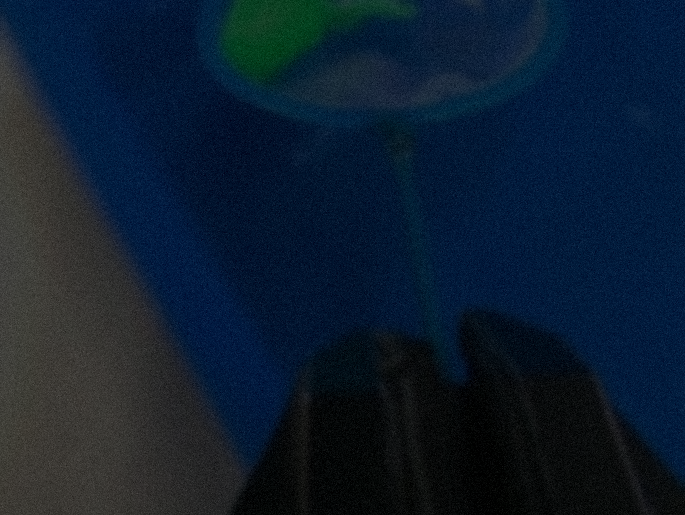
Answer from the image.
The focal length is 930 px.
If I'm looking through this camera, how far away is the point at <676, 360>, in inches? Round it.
7
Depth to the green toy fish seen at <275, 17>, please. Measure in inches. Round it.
7
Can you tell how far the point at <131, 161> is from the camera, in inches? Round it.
6
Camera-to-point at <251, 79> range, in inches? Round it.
7
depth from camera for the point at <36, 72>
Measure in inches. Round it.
7
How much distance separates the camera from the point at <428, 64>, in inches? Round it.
7
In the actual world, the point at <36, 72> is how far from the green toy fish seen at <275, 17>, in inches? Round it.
2
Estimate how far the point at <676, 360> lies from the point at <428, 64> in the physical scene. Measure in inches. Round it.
3
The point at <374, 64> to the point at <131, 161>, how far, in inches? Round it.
2
